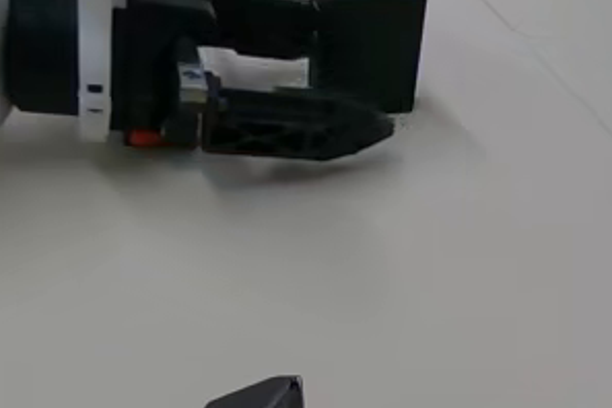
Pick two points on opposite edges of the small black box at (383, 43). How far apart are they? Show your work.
Physical span: about 4.2 cm
Edges: (318, 43), (421, 43)
Span in pixels = 421 - 318 = 103 px
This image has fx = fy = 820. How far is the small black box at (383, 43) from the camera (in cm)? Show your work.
Depth = focal length * physical span / span in pixels = 820 * 4.2 / 103 = 33.4 cm
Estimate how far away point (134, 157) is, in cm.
32.0
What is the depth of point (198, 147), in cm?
32.9
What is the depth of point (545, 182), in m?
0.337
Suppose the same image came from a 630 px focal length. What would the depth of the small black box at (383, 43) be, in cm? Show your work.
Depth = focal length * physical span / span in pixels = 630 * 4.2 / 103 = 25.7 cm
